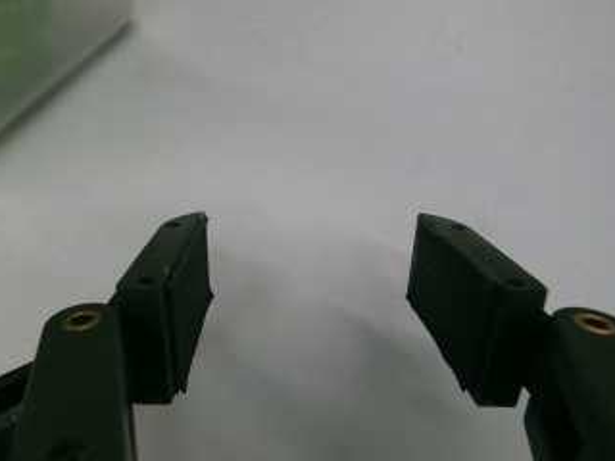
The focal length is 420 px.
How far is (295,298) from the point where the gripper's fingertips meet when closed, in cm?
1.6

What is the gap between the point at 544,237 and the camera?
5.80 inches

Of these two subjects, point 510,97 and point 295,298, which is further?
point 510,97

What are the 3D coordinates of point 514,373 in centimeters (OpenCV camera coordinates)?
(3.5, 2.5, 7.5)

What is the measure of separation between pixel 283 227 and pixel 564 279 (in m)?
0.090

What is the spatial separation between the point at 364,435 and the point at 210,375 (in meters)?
0.040

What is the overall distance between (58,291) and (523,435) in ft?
0.418

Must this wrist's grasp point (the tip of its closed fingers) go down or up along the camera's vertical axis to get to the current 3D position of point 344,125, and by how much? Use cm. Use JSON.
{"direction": "up", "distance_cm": 4.8}

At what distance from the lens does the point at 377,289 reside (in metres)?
0.126

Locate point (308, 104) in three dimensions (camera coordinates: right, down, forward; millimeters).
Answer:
(0, -52, 172)

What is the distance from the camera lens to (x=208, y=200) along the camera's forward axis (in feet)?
0.447

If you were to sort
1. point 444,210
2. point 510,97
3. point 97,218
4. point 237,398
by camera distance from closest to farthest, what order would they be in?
point 237,398
point 97,218
point 444,210
point 510,97

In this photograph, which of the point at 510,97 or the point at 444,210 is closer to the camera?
the point at 444,210

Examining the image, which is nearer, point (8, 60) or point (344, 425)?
point (344, 425)

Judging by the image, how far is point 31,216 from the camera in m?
0.123

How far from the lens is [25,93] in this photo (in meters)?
0.140

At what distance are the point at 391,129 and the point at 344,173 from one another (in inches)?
1.30

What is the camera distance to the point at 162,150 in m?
0.146

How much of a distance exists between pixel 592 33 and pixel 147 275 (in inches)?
10.77

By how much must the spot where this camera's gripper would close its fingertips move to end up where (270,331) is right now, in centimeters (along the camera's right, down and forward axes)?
(-1.0, 2.1, 0.1)

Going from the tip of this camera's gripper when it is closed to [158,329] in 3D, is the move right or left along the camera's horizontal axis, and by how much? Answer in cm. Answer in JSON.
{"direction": "left", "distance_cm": 2.4}

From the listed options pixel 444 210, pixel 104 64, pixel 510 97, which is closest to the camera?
pixel 444 210

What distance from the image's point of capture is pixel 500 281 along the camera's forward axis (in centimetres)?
7.1

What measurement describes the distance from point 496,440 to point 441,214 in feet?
0.231

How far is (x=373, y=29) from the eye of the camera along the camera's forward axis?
0.698 feet

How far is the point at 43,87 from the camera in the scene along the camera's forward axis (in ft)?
0.483

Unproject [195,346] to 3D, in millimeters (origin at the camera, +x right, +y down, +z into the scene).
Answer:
(-23, 24, 83)
